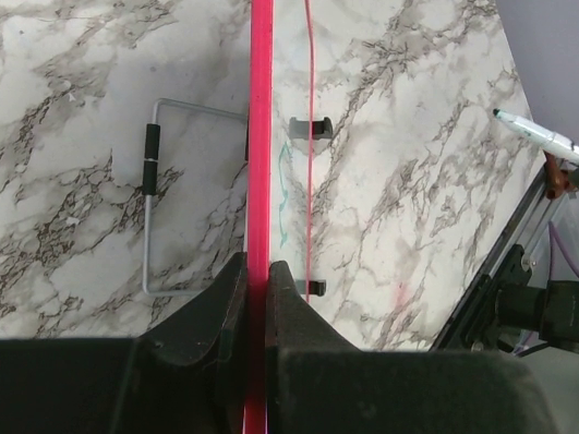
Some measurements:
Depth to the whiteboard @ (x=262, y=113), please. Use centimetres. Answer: 12.2 centimetres
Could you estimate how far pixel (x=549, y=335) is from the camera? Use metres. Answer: 0.554 metres
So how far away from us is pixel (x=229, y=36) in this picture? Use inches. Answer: 14.4 inches
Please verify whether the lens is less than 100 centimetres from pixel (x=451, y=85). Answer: yes
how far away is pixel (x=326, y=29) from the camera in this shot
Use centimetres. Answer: 43.5 centimetres
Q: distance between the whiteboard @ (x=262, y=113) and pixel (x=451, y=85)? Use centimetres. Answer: 52.3 centimetres
